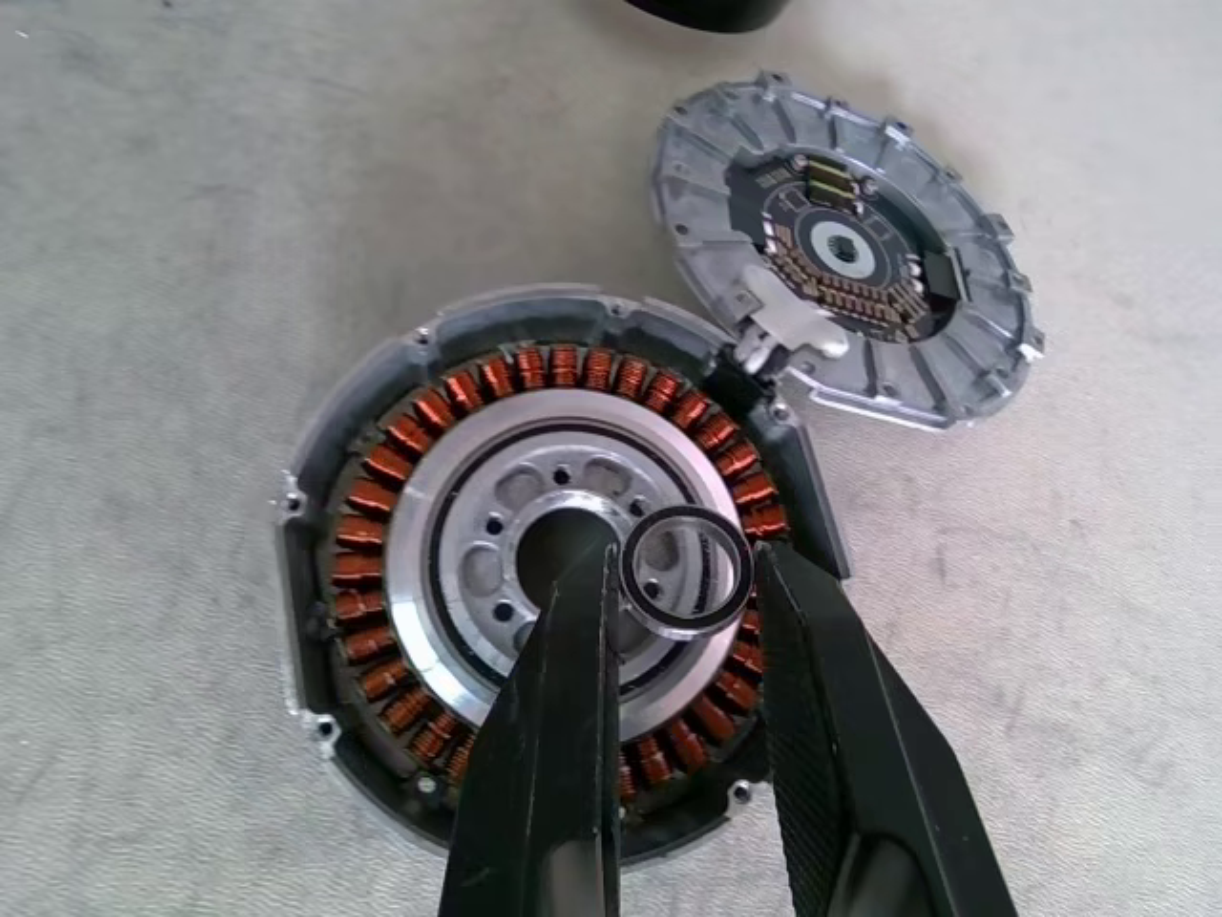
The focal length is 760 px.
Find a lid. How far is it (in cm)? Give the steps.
Pixel: (846, 256)
Edges: (680, 103), (994, 410)
Size in the image = √((994 - 680)² + (410 - 103)²) = 439 px
True size ≈ 8.6 cm
Depth = focal length × true size / size in the image = 760 × 8.6 / 439 = 14.9 cm
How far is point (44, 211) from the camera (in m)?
0.144
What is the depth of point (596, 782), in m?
0.060
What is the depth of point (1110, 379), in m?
0.176
